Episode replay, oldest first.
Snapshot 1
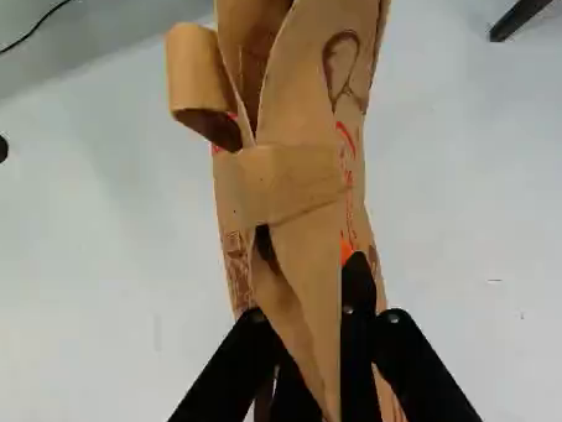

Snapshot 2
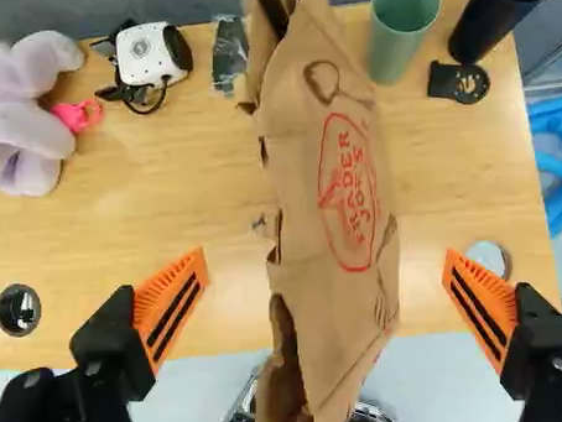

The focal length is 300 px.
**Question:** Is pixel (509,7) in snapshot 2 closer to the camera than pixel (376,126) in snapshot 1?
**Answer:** yes

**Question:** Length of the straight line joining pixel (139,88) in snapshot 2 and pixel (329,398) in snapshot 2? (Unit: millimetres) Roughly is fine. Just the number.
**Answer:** 563

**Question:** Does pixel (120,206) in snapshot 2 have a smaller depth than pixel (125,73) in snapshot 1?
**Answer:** yes

